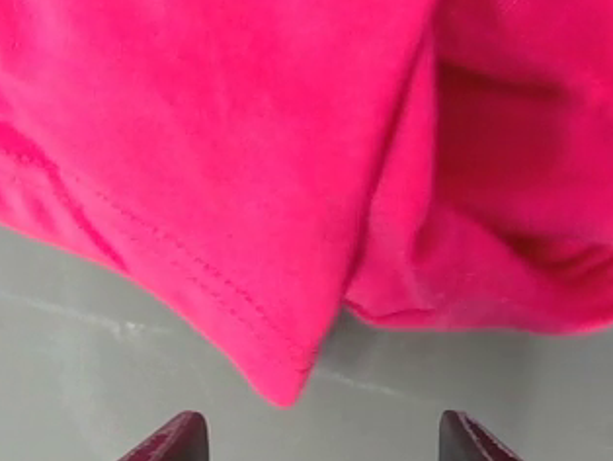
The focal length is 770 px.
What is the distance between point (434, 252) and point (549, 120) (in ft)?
0.117

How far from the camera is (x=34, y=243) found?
20.7 centimetres

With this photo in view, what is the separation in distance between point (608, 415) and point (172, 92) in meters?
0.120

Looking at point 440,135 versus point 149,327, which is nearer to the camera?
point 440,135

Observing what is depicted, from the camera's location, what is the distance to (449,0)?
0.142 meters

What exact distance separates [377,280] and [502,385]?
5.2cm

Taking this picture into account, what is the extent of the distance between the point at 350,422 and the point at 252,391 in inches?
1.06

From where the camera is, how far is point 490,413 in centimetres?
18.1

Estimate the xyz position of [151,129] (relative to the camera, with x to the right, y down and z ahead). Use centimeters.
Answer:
(-3.0, -1.9, 15.5)

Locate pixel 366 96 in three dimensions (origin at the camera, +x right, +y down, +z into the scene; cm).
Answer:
(1.1, -2.3, 13.8)

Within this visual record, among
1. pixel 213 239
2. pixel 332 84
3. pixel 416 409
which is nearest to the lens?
pixel 332 84

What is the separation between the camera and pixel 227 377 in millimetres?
200

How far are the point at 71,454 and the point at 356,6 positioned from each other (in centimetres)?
15.5

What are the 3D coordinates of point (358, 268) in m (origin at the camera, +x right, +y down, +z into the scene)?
(0.010, 0.008, 0.151)

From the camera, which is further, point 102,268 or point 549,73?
point 102,268

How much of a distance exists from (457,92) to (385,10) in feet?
0.088

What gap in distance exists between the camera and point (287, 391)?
0.571ft

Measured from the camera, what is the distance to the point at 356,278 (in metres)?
0.152

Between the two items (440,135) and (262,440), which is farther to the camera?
(262,440)

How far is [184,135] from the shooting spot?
153 millimetres

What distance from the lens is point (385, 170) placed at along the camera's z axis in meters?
0.140

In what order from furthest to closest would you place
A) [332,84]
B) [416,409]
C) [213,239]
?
[416,409]
[213,239]
[332,84]

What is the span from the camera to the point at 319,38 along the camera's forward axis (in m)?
0.140
